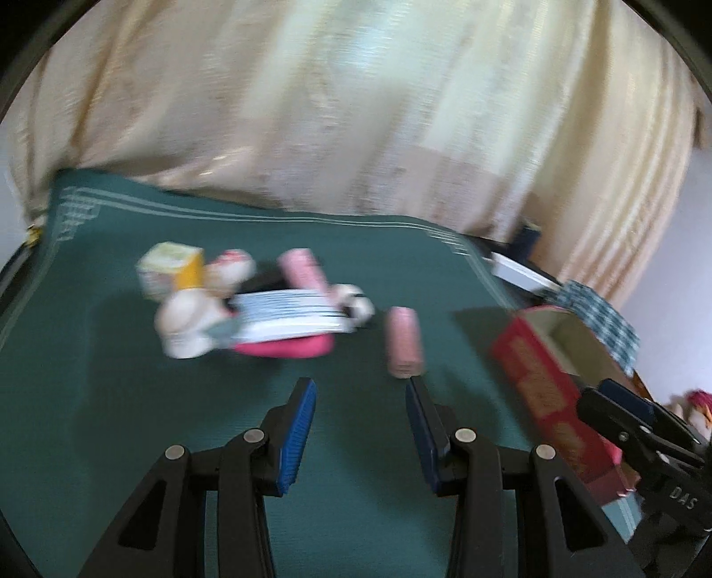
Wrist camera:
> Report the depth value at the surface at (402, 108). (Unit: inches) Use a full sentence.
The camera is separated from the surface at (402, 108) by 11.9 inches.
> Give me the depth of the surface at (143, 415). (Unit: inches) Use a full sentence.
The image puts the surface at (143, 415) at a depth of 5.8 inches.
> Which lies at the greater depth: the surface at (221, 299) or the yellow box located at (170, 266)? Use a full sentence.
Of the surface at (221, 299) and the yellow box located at (170, 266), the one with the larger depth is the surface at (221, 299).
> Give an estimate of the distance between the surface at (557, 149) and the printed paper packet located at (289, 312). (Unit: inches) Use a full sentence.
Measured in 3D, the distance from the surface at (557, 149) to the printed paper packet located at (289, 312) is 27.8 inches.
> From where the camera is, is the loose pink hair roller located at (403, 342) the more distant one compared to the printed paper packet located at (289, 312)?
yes
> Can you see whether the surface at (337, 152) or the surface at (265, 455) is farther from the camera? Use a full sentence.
Of the two, the surface at (337, 152) and the surface at (265, 455), the farther is the surface at (337, 152).
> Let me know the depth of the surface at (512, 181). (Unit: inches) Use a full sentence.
From the lens, the surface at (512, 181) is about 19.2 inches away.
